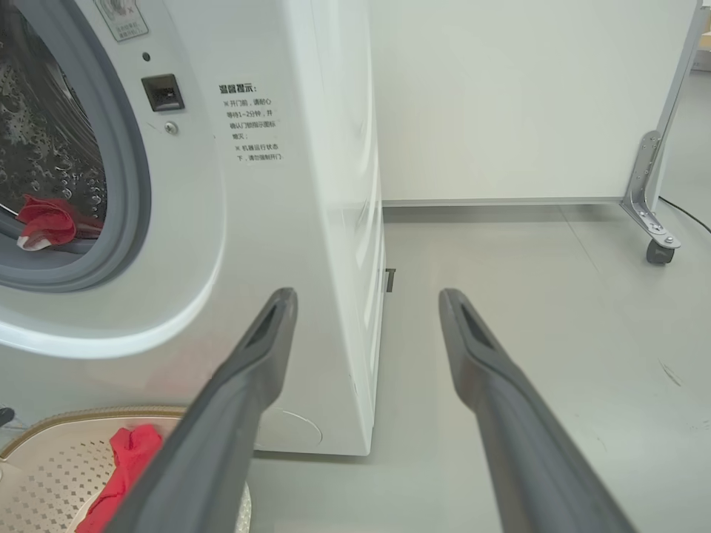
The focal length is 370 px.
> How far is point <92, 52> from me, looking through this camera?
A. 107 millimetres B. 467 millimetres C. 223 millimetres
C.
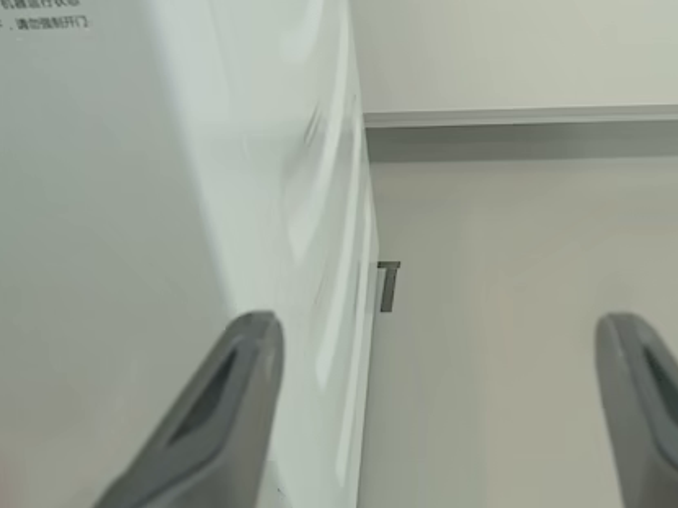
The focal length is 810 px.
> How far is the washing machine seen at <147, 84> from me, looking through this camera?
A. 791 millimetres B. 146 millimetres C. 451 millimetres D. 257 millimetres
D.
